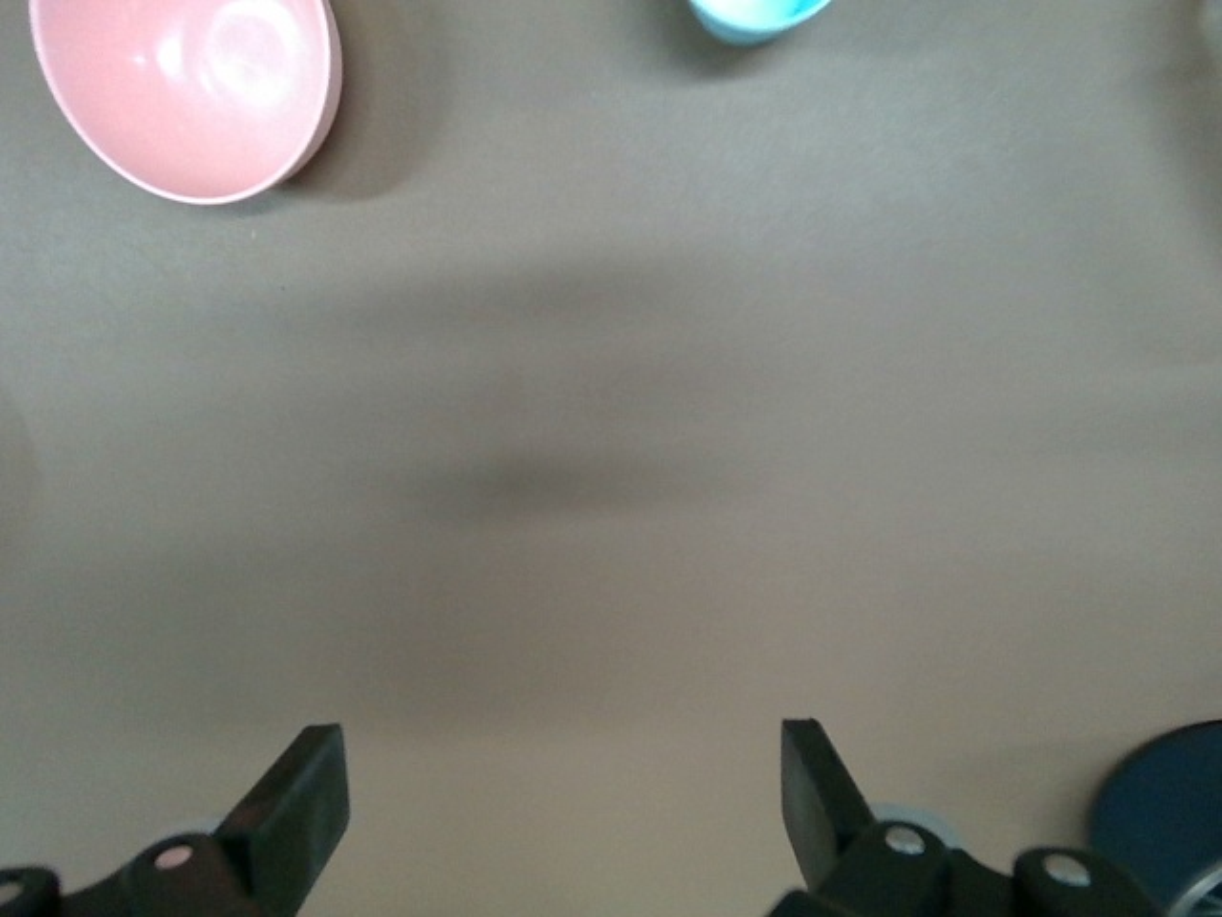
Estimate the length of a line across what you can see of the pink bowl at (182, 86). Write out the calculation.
Real size ≈ 12.8 cm
Edge pixels: (56, 102), (338, 102)
Size in pixels = 338 - 56 = 282 px
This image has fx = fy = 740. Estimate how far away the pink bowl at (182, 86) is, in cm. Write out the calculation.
Distance = focal length × real size / size in pixels = 740 × 12.8 / 282 = 33.6 cm
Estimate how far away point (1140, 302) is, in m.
0.369
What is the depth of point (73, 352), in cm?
43.2
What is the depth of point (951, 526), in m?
0.416
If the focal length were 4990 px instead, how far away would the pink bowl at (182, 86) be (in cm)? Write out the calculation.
Distance = focal length × real size / size in pixels = 4990 × 12.8 / 282 = 226.5 cm
